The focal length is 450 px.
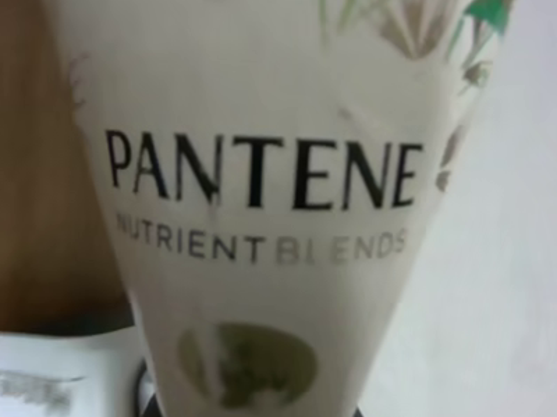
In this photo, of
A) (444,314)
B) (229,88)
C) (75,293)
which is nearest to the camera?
(229,88)

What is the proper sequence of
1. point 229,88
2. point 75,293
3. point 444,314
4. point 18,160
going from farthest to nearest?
point 444,314 > point 75,293 > point 18,160 > point 229,88

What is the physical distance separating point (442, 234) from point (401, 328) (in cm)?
5.4

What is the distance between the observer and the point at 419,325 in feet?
0.786

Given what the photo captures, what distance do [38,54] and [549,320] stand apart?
0.263m

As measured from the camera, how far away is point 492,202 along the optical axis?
0.228 meters

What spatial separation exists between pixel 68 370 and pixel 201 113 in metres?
0.131

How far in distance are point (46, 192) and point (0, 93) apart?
46 mm

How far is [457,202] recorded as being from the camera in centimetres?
23.3

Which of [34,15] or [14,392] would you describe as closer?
[14,392]

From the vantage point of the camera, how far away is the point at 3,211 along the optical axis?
0.581 feet

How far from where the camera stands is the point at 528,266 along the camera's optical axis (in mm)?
222

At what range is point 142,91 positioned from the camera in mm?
51

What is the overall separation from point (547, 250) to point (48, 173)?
23.4 cm

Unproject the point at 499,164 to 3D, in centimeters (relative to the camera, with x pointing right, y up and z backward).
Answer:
(10.7, 2.1, -22.6)

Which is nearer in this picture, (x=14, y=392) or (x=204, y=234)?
(x=204, y=234)

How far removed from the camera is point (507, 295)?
22.6cm

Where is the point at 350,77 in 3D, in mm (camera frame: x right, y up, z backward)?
(8, 14, -50)

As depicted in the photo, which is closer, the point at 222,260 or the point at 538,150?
the point at 222,260

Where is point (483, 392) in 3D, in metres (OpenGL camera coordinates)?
(0.100, -0.090, -0.230)

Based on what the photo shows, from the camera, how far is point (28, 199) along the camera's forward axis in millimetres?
188

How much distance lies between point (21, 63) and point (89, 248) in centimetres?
9.3

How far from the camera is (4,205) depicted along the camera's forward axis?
17.8 centimetres
